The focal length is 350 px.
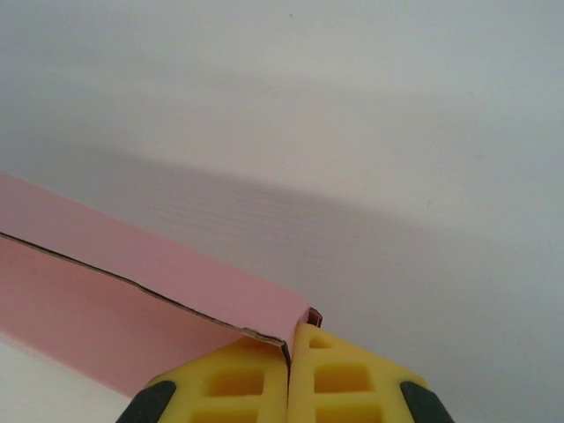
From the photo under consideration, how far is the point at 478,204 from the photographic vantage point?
214 mm

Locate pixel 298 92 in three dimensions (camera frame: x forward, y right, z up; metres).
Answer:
(0.263, 0.011, 0.091)

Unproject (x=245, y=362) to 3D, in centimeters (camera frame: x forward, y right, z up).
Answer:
(7.1, -0.8, -3.2)

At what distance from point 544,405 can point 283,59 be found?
0.903 feet

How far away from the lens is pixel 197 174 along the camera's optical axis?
0.235 m

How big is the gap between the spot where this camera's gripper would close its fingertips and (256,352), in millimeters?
20

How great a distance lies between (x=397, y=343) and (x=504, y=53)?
239mm

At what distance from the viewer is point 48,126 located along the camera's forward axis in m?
0.263

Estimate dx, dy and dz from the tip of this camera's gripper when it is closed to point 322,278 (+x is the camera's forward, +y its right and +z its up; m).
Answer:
(0.106, 0.022, -0.003)

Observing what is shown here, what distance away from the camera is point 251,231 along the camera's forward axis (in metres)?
0.215

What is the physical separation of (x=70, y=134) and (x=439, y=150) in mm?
269

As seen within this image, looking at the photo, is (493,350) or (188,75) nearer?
(493,350)

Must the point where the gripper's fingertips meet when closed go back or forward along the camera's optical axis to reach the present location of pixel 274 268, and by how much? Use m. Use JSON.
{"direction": "forward", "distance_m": 0.110}

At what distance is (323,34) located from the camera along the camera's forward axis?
0.288 m

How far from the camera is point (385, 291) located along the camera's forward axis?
194mm

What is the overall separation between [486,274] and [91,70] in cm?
33.1

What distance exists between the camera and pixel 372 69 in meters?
0.268

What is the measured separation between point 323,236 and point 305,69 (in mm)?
143

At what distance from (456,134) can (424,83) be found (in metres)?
0.050

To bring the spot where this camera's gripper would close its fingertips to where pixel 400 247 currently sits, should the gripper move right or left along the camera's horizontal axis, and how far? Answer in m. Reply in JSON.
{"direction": "right", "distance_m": 0.069}

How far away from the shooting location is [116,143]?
251 mm

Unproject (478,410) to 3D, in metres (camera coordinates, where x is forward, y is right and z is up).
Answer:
(0.165, 0.095, -0.097)

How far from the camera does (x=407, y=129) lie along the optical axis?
0.241 meters

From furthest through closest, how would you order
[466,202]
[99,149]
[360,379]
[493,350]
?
[99,149] → [466,202] → [493,350] → [360,379]

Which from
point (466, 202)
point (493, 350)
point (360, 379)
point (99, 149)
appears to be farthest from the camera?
point (99, 149)

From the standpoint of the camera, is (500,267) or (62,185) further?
(62,185)

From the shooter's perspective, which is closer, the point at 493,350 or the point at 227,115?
the point at 493,350
